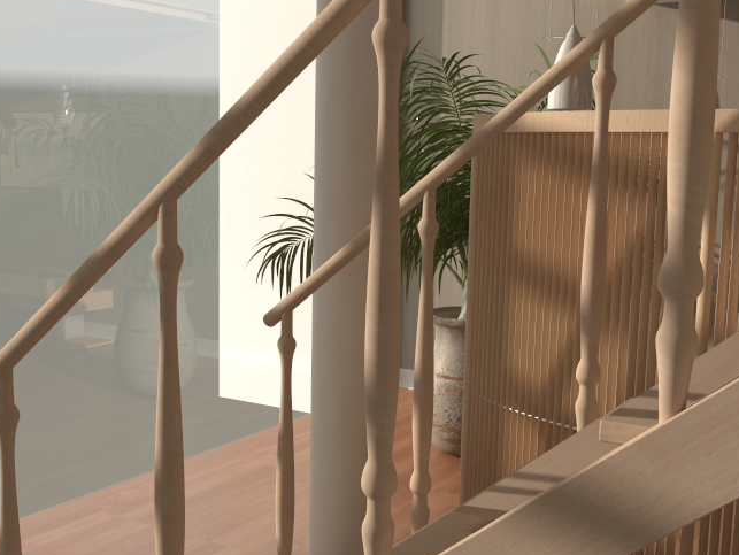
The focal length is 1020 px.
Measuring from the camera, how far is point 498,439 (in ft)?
9.14

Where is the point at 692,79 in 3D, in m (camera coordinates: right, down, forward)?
(0.38, -0.23, 1.21)

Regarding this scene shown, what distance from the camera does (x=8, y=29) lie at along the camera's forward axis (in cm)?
394

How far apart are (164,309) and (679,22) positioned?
0.92 metres

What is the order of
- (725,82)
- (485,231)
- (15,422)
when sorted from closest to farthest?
(15,422)
(485,231)
(725,82)

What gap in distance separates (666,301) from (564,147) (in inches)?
51.7

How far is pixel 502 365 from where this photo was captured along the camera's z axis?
8.98 feet

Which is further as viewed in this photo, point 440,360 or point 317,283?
point 440,360

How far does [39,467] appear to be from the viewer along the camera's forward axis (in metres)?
4.23

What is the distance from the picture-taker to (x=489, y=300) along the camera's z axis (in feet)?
9.13

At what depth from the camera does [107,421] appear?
14.9ft

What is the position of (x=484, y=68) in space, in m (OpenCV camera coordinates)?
(0.70, -1.27, 6.24)

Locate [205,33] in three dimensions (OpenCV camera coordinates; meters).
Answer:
(-0.79, -1.17, 4.91)

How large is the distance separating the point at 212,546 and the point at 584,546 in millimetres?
2848

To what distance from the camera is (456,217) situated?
492 centimetres

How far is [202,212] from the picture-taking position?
5.00 metres

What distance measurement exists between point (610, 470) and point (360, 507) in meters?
1.81

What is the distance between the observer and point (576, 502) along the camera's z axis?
4.35 feet

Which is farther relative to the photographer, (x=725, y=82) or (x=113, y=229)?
(x=725, y=82)

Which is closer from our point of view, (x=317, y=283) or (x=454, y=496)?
(x=317, y=283)

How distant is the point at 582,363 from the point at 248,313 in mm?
3284

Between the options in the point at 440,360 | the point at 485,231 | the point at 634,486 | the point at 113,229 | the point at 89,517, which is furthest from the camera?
the point at 440,360

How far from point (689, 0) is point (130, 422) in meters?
3.90
